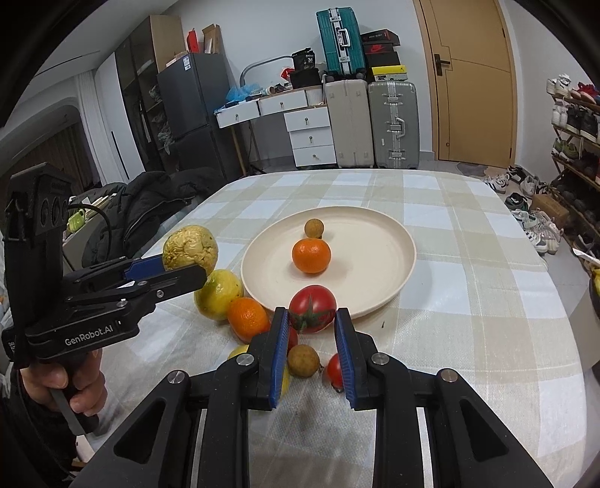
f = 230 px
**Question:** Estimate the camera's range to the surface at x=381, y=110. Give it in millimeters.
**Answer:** Approximately 1645 millimeters

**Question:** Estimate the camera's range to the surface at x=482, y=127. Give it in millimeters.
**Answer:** Approximately 2114 millimeters

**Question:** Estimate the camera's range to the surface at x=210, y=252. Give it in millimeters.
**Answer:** Approximately 174 millimeters

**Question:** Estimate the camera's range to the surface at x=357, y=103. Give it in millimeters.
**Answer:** Approximately 1638 millimeters

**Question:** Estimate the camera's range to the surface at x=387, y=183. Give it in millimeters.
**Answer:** Approximately 454 millimeters

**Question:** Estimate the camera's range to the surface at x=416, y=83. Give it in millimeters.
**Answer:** Approximately 2067 millimeters

